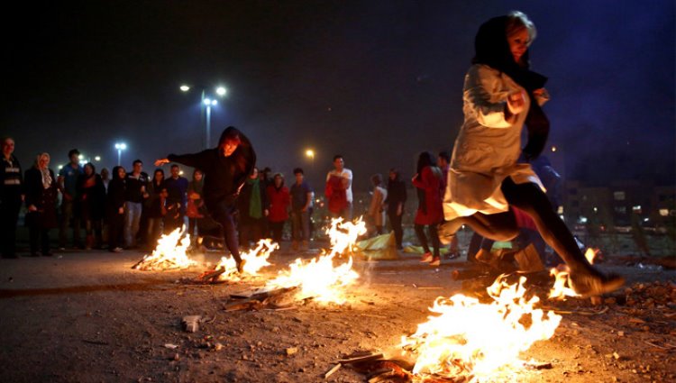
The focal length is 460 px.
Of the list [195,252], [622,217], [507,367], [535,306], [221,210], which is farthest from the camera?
[622,217]

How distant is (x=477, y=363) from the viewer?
3098 mm

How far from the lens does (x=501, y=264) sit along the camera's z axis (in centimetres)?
652

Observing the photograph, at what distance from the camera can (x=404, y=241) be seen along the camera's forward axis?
579 inches

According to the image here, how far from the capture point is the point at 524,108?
10.7 feet

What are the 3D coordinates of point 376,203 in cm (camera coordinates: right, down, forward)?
(107, 33, 1295)

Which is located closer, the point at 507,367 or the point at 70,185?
the point at 507,367

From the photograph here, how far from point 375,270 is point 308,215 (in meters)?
5.06

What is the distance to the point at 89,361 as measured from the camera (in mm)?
3291

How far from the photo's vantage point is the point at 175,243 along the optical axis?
9070mm

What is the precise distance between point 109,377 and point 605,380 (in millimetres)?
3233

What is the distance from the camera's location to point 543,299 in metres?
5.45

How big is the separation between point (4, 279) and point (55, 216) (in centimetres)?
362

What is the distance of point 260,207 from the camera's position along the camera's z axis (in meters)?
11.8

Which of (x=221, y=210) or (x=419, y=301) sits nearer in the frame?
(x=419, y=301)

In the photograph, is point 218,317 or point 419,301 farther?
point 419,301

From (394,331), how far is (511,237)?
1.32 meters

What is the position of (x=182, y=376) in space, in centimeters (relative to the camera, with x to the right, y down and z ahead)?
(-101, 120, 301)

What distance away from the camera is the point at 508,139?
11.8 feet

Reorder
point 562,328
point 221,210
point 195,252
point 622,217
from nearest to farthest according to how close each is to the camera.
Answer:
point 562,328
point 221,210
point 195,252
point 622,217

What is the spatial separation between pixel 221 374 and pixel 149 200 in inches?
411

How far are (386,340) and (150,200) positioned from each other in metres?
10.1

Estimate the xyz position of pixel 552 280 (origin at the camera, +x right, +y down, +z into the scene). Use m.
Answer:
(2.90, 1.20, 6.23)
